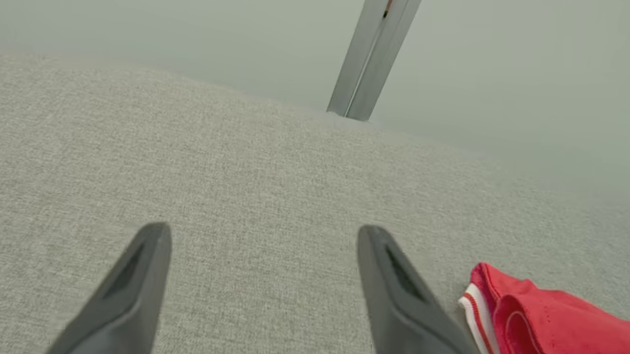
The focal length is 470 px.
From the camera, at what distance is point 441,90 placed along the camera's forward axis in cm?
77.5

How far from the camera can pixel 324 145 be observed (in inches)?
15.10

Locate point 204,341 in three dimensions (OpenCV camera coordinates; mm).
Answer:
(-48, 73, 198)

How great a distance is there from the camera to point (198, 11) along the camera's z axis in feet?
2.274

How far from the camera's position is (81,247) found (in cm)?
21.7

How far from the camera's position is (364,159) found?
0.382m

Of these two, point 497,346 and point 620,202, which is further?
point 620,202

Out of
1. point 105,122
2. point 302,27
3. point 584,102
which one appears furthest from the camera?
point 584,102

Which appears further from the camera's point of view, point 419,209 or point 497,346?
point 419,209

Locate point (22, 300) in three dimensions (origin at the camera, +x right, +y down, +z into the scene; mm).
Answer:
(-127, 54, 184)

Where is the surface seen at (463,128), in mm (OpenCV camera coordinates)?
(240, -79, 810)

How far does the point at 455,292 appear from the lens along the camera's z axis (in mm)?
275

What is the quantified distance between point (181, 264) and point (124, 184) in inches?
2.78

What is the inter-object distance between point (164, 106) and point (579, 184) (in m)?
0.378

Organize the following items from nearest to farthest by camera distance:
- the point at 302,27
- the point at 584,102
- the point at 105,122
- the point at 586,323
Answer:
the point at 586,323 → the point at 105,122 → the point at 302,27 → the point at 584,102

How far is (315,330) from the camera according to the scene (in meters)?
0.222

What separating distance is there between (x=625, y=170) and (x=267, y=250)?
2.693ft

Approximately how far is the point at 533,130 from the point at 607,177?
17.2 centimetres

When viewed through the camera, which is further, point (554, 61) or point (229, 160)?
point (554, 61)

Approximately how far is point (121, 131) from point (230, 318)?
170 mm

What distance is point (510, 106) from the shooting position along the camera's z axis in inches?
31.23

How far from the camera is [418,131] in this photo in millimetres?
810

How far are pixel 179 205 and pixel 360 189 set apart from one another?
0.132 meters
